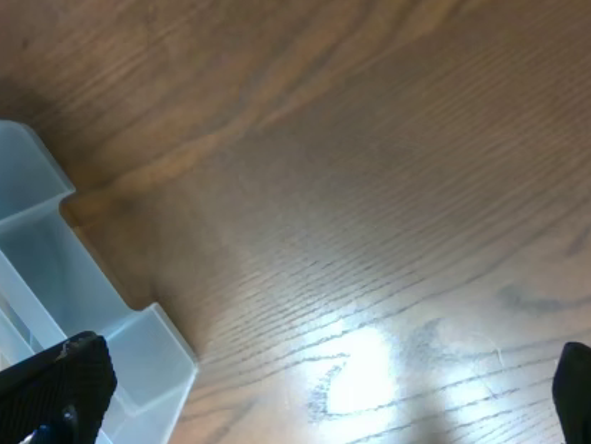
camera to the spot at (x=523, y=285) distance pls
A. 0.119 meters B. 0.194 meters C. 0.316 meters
C
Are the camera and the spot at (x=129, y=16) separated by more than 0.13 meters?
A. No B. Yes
B
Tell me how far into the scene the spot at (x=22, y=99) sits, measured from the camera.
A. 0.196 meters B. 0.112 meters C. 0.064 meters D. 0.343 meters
D
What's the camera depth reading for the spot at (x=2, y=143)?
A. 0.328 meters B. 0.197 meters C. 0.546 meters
A
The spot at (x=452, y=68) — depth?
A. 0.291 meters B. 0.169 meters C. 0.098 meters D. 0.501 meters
A
